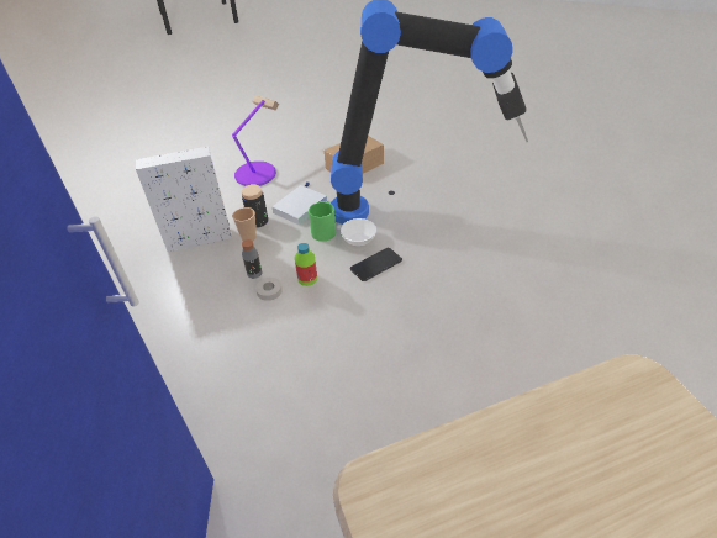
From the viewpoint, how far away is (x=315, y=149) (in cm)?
192.0

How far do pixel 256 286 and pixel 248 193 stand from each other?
1.008ft

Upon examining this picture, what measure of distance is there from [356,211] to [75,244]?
1.079 meters

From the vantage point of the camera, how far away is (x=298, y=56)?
8.422 ft

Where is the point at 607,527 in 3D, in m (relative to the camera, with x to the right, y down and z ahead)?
(0.244, 0.254, 0.518)

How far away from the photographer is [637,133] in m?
1.916

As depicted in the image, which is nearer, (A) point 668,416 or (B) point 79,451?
(B) point 79,451

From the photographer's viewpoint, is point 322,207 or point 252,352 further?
point 322,207

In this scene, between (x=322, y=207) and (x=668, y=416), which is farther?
(x=322, y=207)

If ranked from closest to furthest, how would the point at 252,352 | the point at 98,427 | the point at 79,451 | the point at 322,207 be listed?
the point at 79,451, the point at 98,427, the point at 252,352, the point at 322,207

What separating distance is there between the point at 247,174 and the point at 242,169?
0.129 ft

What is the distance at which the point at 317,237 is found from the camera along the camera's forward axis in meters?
1.538

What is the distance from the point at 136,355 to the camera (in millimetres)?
700

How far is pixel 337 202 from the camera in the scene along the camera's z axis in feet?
5.256

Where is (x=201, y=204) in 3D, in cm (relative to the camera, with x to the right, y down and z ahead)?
(-44.4, -18.4, 145.9)

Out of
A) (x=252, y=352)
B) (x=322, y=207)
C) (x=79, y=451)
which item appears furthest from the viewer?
(x=322, y=207)

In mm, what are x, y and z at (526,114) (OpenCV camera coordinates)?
(663, -614, 2054)

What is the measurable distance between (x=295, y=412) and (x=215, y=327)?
1.096 ft

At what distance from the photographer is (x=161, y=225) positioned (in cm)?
146.5

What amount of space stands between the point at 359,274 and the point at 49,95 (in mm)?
1879

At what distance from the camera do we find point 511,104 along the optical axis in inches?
50.91

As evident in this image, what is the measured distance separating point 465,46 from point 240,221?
75.8cm

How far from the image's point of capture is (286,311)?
1349mm
